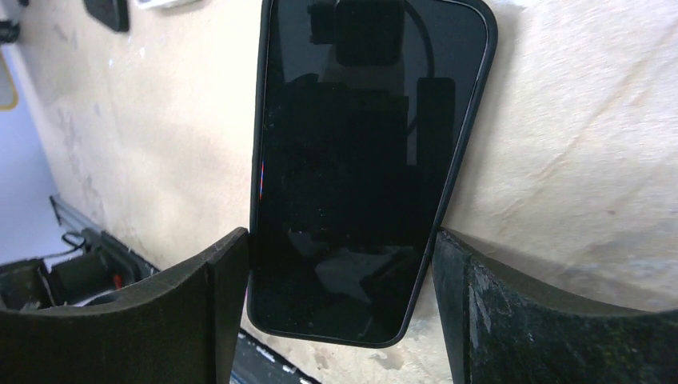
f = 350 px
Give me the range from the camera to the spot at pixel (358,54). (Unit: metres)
Looks like 0.115 m.
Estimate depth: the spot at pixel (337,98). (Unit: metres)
I'd estimate 0.122 m.
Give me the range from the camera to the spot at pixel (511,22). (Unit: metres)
Roughly 0.110 m.
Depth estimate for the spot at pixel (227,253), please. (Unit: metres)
0.113 m.
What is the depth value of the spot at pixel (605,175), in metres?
0.106 m or so.
